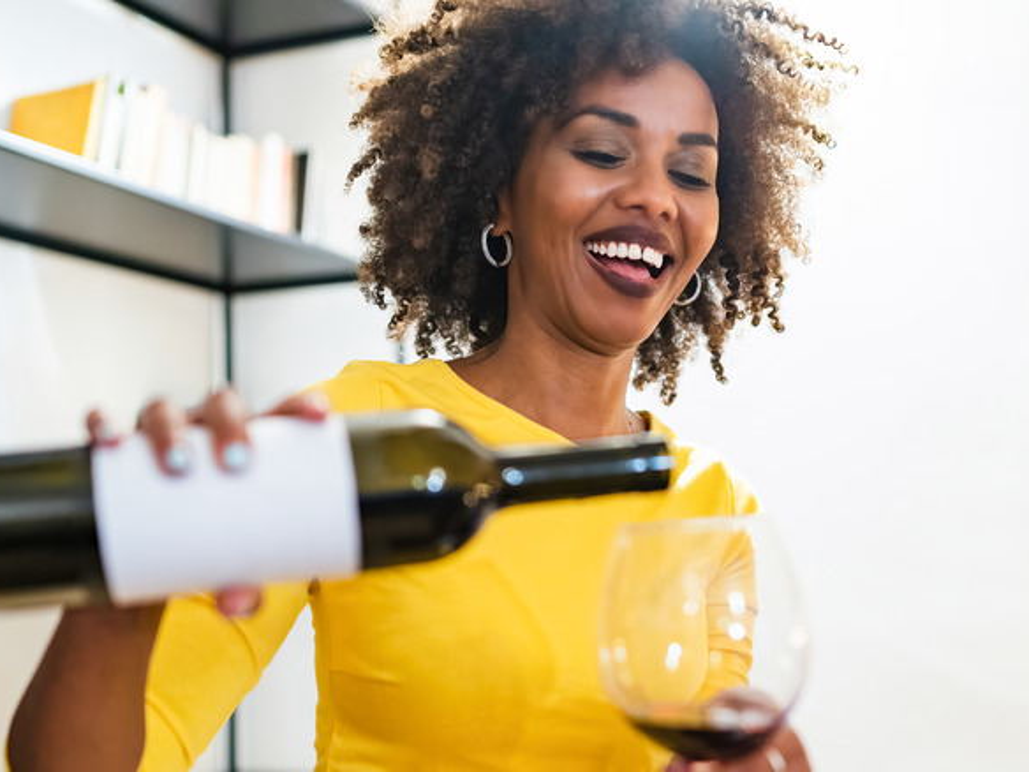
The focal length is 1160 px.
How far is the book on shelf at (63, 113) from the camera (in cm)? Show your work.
Edges: (9, 120), (99, 120)
Physical size ≈ 17.7 cm
Apparent size = 99 - 9 = 90 px
Distance = focal length · physical size / apparent size = 1160 · 17.7 / 90 = 228.1 cm
